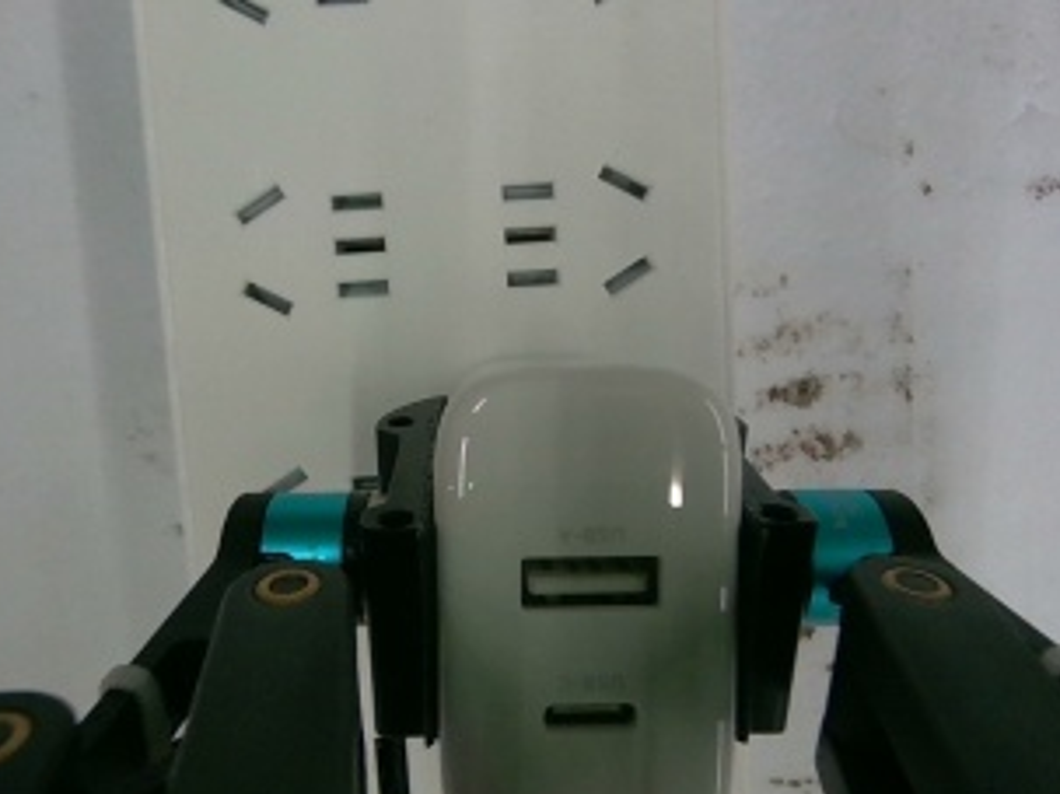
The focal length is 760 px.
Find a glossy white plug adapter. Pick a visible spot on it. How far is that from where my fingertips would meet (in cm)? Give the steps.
Where the fingertips would meet: at (534, 463), depth ~ 11.2 cm
Glossy white plug adapter: at (585, 452), depth ~ 7.8 cm
Forward = object depth - fingertip depth = 7.8 - 11.2 = -3.4 cm
Right of the fingertips ~ 0.2 cm
Down from the fingertips ~ -0.3 cm
Distance = sqrt(forward**2 + right**2 + down**2) = sqrt((-3.4)**2 + 0.2**2 + (-0.3)**2) = 3.4 cm
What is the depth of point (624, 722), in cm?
8.1
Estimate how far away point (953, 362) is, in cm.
14.5
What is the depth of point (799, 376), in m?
0.144
